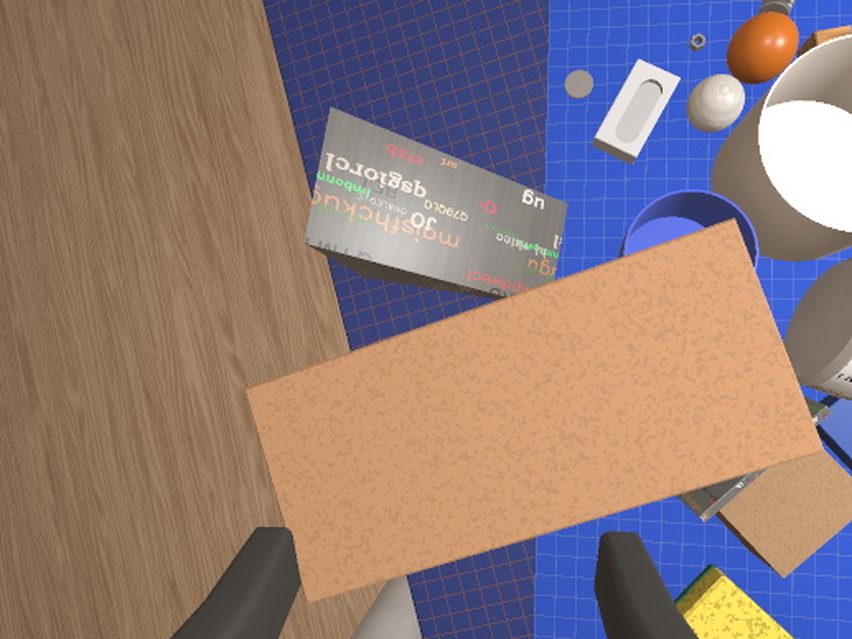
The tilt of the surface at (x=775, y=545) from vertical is 90 deg.
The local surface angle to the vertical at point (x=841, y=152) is 90 deg.
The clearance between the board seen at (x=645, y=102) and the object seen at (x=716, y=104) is 1.2 centimeters.
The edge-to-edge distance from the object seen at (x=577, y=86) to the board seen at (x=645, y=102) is 2.1 centimeters.
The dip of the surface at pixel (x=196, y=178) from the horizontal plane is 0 deg.
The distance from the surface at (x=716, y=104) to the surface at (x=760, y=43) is 4.5 centimeters.
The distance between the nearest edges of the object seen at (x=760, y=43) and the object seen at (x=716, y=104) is 0.7 centimeters.
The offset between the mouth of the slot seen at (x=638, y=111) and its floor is 0.4 centimeters.
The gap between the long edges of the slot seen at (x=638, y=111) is 1.7 centimeters.
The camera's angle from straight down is 13 deg.
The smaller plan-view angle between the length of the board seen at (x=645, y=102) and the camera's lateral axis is 60 deg.
